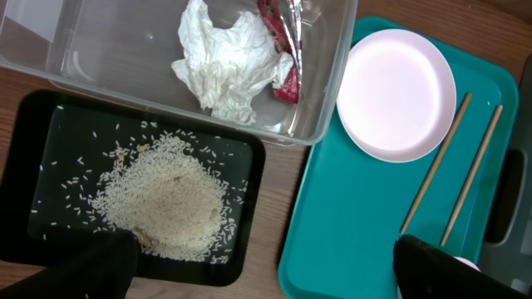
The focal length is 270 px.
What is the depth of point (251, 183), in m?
0.362
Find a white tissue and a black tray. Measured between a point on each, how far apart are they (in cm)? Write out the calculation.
White tissue: at (231, 65), depth ≈ 32.7 cm
Black tray: at (45, 144), depth ≈ 31.9 cm
Gap in the image plane ≈ 24.2 cm
Depth gap = 32.7 − 31.9 = 0.8 cm
Distance = √(gap in the image plane² + depth gap²) = √(24.2² + 0.8²) = 24.2 cm
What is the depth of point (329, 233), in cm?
38.3
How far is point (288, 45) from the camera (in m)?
0.313
